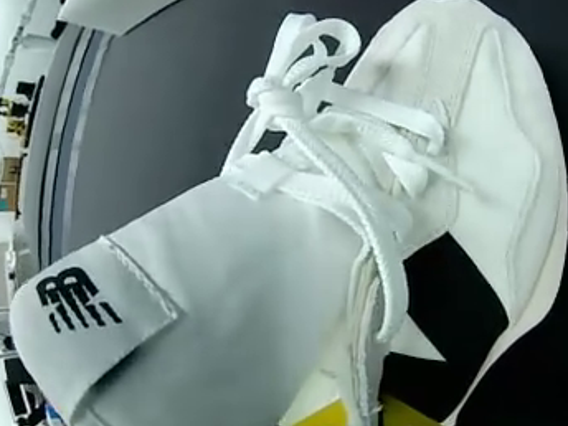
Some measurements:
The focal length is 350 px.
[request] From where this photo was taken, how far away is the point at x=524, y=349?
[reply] 124 mm, roughly.
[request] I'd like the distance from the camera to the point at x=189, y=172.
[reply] Its depth is about 313 mm.
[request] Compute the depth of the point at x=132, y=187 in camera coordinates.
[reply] It's roughly 406 mm from the lens.
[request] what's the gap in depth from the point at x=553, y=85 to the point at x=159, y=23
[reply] The point at x=159, y=23 is farther by 301 mm.
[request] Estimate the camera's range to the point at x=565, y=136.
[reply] Somewhere near 119 mm.
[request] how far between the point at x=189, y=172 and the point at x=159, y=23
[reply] roughly 277 mm
